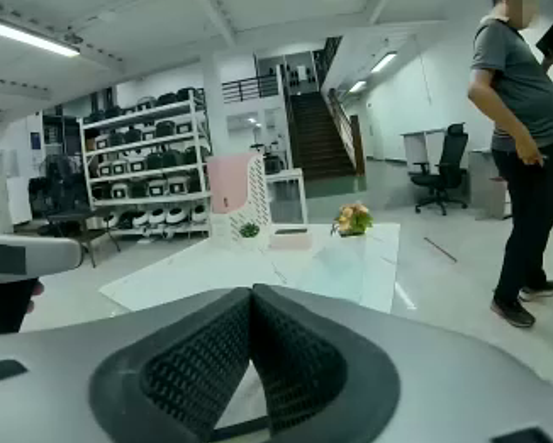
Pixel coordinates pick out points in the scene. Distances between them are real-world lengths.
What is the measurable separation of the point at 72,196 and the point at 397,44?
6.400 meters

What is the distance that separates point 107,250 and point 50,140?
265.0cm

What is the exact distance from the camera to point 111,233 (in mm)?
3529

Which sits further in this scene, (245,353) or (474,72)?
(474,72)

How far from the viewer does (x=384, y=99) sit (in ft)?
16.376

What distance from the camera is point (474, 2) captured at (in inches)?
81.31

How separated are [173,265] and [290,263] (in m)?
0.371

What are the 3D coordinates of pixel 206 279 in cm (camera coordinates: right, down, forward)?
(-18.8, 16.1, 69.3)

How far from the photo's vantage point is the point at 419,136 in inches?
154.23

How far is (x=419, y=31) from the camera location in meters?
3.351

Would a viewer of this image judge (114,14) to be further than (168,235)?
No

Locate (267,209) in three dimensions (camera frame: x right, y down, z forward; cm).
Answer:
(-3.8, -4.7, 105.2)

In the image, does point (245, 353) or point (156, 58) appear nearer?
point (245, 353)

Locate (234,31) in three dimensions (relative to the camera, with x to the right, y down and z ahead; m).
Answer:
(-0.565, -2.676, 2.957)

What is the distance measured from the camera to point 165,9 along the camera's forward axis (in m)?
2.036

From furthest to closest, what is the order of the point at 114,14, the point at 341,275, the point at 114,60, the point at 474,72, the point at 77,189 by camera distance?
the point at 77,189 > the point at 114,60 > the point at 114,14 > the point at 474,72 > the point at 341,275

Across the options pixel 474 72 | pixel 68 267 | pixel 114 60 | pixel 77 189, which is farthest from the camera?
pixel 77 189

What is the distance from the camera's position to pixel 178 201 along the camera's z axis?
3228mm

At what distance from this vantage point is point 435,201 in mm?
3198

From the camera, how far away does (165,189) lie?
3.373 meters

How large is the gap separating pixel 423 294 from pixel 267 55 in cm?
418.2

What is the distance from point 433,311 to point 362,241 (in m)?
1.212

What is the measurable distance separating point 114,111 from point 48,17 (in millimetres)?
1630
